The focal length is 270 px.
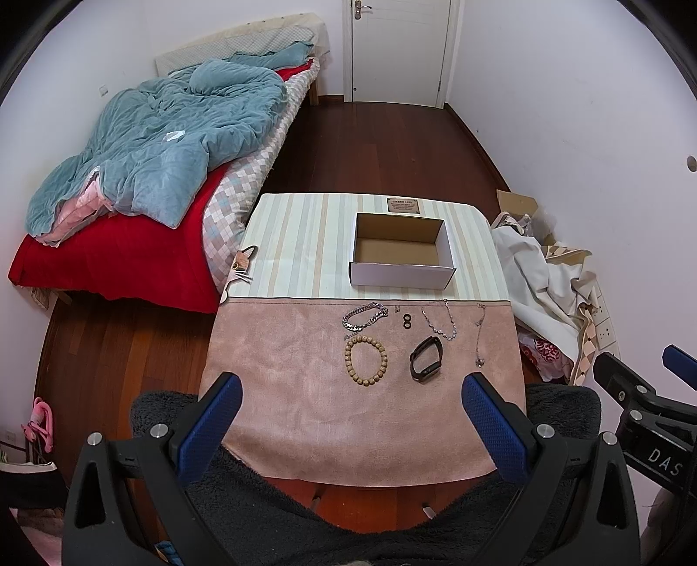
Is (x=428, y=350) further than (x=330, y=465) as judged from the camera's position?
Yes

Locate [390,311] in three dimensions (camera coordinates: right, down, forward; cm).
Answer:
(7.0, 2.8, 46.9)

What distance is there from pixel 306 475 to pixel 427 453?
0.615 feet

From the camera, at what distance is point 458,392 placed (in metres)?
0.40

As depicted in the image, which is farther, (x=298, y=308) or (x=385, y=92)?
(x=385, y=92)

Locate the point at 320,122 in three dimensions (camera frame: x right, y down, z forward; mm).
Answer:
(-231, -1338, 1744)

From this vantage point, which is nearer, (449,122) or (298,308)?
(298,308)

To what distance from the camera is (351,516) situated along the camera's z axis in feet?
2.00

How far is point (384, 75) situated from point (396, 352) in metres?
2.42

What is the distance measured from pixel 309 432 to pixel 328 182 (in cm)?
126.1

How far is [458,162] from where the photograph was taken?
1.49m

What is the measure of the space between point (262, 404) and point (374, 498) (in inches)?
21.88

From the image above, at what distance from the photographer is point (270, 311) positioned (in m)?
0.47

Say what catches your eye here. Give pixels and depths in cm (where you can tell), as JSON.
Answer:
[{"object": "dark fuzzy garment", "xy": [347, 546]}, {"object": "thin silver chain", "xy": [440, 320]}, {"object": "closed door", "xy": [397, 48]}, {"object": "bed", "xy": [165, 144], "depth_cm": 54.4}, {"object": "black wristband", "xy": [426, 359], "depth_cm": 42.6}, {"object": "wooden bead bracelet", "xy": [366, 362]}]

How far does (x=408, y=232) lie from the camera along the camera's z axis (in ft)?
1.73

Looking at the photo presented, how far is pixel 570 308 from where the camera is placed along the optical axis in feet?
2.32

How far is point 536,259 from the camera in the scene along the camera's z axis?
2.493 ft

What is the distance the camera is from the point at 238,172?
65.8 cm
